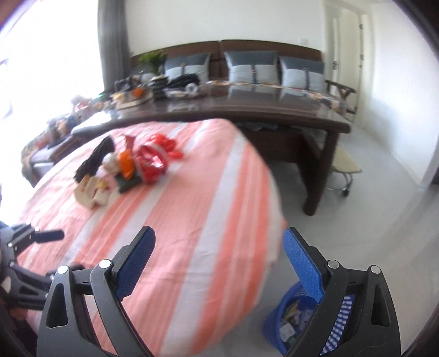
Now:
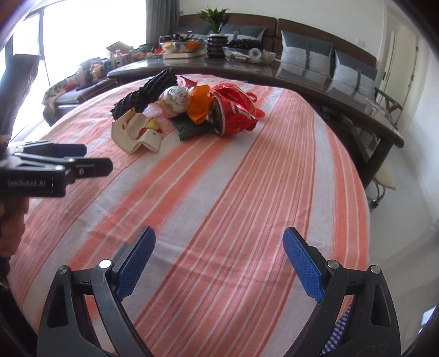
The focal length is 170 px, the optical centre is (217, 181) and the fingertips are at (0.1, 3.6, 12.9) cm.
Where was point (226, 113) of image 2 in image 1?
[143, 168]
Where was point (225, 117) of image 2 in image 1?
[143, 171]
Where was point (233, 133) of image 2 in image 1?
[153, 180]
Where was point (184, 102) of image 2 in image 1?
[117, 165]
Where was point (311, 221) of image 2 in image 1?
[201, 236]
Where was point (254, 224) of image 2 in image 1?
[160, 244]
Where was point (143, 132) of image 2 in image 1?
[96, 192]
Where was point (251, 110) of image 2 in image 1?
[163, 159]
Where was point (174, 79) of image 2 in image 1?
[110, 145]
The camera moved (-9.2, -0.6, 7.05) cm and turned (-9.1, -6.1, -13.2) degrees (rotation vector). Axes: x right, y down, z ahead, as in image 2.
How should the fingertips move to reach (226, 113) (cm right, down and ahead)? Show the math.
Same point in image 1: (143, 168)
Lens distortion: too large to triangulate
Depth by eye ≈ 18.5 cm
Right of the camera ≈ 1.1 cm
Down from the camera ≈ -7.9 cm
From the fingertips = (right, down, depth) - fingertips = (1.1, -7.9, 18.5) - (0.1, 3.6, 12.9) = (1.0, -11.5, 5.6) cm
Between the fingers? no
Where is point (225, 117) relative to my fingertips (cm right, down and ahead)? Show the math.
Same point in image 1: (143, 171)
Lens distortion: too large to triangulate
Depth by eye ≈ 18.8 cm
Right of the camera ≈ 1.0 cm
Down from the camera ≈ -7.5 cm
From the fingertips = (right, down, depth) - fingertips = (1.0, -7.5, 18.8) - (0.1, 3.6, 12.9) = (0.9, -11.1, 5.9) cm
Between the fingers? no
